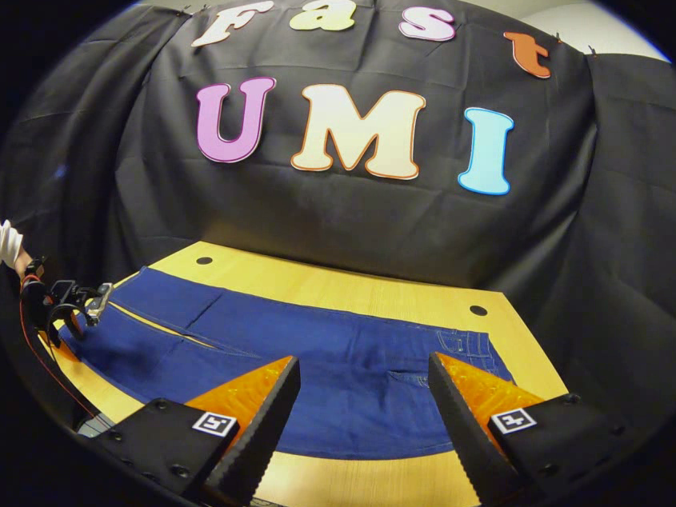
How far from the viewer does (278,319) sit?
1.743ft

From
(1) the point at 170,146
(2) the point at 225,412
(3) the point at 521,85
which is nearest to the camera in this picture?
(2) the point at 225,412

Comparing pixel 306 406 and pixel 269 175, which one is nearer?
pixel 306 406

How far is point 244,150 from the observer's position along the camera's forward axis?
2.098 ft

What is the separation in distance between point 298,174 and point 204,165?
318mm

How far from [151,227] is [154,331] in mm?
595

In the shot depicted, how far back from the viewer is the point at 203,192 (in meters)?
0.726

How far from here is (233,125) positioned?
0.605 metres

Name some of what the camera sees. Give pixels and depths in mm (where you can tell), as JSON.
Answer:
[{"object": "yellow wooden table", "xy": [365, 477]}, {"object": "waistband", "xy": [469, 345], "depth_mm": 461}, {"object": "jeans", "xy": [307, 358], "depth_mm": 427}]

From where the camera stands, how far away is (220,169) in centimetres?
68.0

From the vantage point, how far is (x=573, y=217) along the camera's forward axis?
0.600 metres

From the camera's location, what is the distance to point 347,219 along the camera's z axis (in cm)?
70.9

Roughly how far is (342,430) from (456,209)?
0.648 metres

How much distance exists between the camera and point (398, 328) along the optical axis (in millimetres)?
533

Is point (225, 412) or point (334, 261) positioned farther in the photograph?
point (334, 261)

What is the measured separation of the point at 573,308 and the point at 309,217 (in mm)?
988

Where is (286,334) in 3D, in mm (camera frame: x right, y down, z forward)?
(-107, 184, 487)

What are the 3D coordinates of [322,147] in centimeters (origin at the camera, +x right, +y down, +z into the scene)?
(-4.7, -31.2, 61.7)
